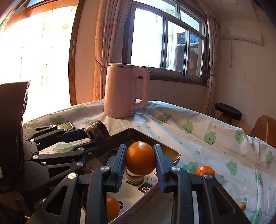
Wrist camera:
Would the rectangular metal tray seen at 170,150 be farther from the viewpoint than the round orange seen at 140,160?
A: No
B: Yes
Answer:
B: Yes
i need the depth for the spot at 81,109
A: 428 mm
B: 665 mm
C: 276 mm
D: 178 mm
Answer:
A: 428 mm
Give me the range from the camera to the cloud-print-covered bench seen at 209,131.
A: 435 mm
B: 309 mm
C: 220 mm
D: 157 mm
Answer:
B: 309 mm
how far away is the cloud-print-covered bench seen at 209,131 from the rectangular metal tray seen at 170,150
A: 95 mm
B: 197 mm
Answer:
B: 197 mm
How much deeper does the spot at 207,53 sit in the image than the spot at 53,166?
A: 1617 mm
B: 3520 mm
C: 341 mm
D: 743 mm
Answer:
A: 1617 mm
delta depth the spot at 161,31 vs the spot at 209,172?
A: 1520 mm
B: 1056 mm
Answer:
B: 1056 mm
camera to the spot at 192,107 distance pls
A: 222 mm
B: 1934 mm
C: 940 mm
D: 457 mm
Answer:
B: 1934 mm
